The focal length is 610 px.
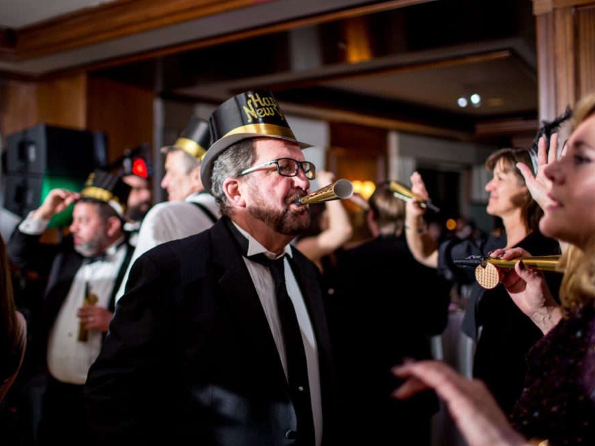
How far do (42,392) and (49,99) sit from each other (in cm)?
270

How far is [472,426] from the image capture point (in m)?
1.20

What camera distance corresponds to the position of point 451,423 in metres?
3.00

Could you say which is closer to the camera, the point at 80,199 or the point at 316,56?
the point at 80,199

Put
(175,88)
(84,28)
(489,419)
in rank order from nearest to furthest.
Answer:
(489,419), (84,28), (175,88)

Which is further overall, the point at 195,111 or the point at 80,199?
the point at 195,111

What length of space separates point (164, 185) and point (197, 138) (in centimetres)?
27

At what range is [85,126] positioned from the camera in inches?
183

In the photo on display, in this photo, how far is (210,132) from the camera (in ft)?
5.98

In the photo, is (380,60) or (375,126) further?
(375,126)

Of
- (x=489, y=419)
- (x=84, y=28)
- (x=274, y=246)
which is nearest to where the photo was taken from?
(x=489, y=419)

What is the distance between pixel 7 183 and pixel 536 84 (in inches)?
115

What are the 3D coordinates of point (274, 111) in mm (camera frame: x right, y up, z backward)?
(-66, 320, -1733)

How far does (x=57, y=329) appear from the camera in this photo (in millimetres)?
2791

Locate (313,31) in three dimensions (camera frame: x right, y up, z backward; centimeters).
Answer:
(9, 110, -349)

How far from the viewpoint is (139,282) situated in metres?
1.52

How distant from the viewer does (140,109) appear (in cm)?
509

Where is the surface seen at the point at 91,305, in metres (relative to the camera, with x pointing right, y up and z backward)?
(-0.93, -0.37, -2.71)

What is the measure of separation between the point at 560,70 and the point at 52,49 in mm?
3140

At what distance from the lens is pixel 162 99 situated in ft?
17.1

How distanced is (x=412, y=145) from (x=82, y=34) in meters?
2.88

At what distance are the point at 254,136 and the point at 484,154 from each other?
1280 millimetres

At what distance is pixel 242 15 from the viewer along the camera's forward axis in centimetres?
334
